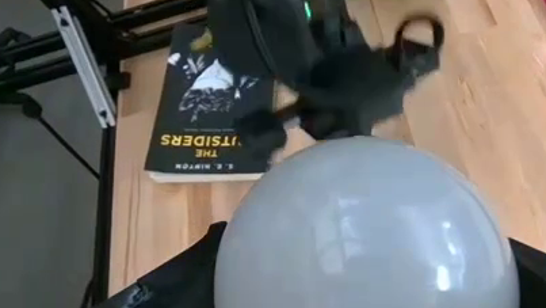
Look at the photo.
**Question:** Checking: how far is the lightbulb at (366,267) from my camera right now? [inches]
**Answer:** 2.9 inches

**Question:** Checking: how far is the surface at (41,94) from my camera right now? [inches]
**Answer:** 72.8 inches

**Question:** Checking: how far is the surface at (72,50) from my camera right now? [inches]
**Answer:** 22.7 inches

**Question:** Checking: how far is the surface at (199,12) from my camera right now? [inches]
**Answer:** 24.7 inches

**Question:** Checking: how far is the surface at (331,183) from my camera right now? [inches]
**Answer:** 3.2 inches

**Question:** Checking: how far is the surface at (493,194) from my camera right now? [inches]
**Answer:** 16.3 inches

